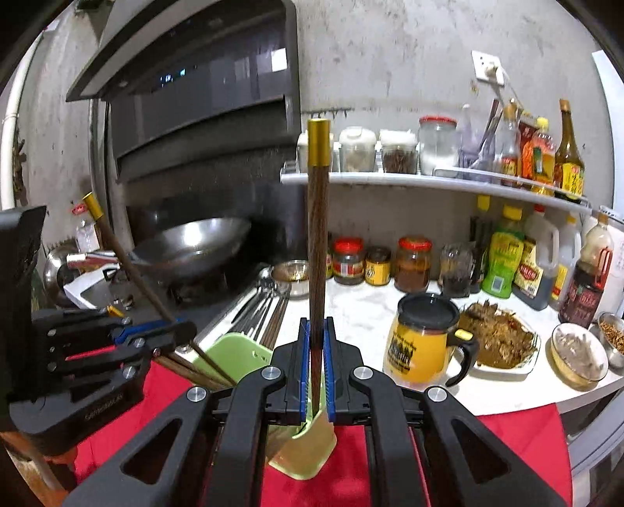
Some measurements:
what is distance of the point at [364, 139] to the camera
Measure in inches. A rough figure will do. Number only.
17

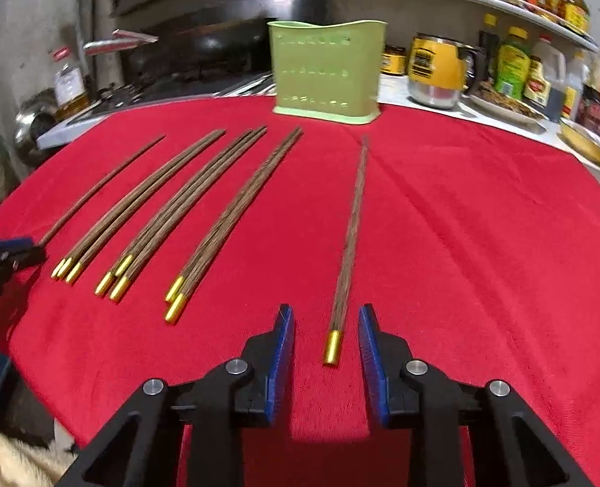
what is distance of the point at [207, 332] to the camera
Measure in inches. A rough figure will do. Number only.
5

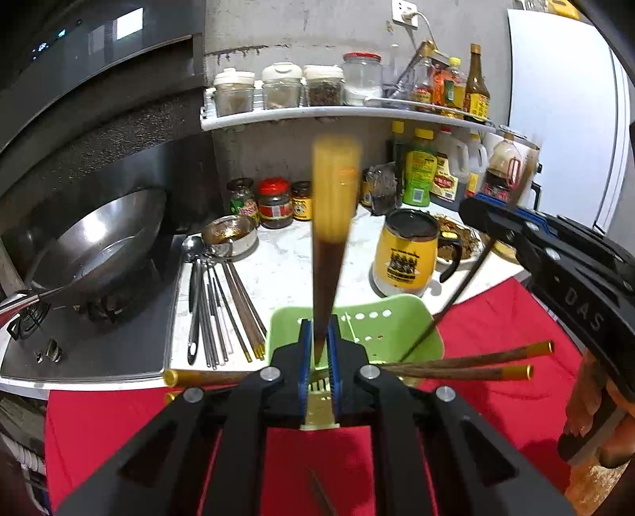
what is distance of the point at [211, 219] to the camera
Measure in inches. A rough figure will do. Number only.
23

